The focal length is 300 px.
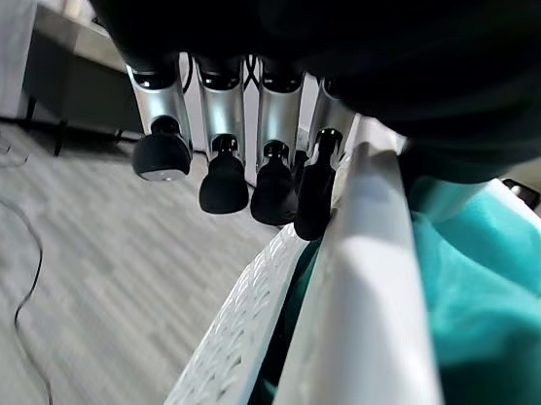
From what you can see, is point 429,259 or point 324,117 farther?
point 429,259

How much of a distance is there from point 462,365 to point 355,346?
71 millimetres

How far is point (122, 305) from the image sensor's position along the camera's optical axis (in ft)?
4.076

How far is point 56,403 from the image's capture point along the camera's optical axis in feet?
2.587

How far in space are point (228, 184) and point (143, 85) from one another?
0.040 meters

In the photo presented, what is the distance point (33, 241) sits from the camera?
1.322 meters

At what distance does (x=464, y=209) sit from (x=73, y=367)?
1154 mm

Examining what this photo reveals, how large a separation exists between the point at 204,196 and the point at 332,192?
0.046 m

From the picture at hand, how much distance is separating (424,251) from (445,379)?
49 mm

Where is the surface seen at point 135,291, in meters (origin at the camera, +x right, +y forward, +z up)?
(-0.601, 1.337, -0.400)

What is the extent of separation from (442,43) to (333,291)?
58 millimetres

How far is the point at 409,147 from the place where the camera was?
10.1 centimetres

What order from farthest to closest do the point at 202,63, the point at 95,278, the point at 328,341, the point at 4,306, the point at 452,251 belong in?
1. the point at 95,278
2. the point at 4,306
3. the point at 452,251
4. the point at 202,63
5. the point at 328,341

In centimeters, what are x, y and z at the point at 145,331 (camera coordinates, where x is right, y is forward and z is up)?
(-49.6, 118.1, -51.4)

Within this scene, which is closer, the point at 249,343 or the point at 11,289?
the point at 249,343

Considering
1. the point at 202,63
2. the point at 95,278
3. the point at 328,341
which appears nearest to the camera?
the point at 328,341

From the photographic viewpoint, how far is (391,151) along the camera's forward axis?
107 millimetres

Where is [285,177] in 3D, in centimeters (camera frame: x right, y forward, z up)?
(0.5, 10.2, 0.8)

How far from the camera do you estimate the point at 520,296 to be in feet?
0.414

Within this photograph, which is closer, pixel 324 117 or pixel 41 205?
pixel 324 117

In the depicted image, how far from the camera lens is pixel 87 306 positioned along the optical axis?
1167 millimetres

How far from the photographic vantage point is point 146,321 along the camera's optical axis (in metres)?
1.226

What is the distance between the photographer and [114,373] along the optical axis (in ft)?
3.177
